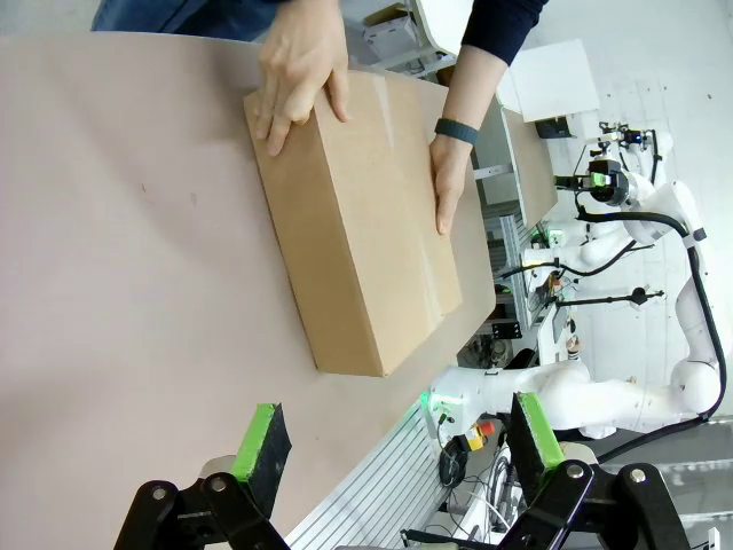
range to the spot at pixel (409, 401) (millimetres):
696
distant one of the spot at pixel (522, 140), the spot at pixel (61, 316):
spot at pixel (522, 140)
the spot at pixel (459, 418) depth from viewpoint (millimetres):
1006
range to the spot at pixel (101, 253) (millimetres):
307
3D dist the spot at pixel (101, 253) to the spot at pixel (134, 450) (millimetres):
177
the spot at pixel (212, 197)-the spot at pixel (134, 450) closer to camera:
spot at pixel (134, 450)
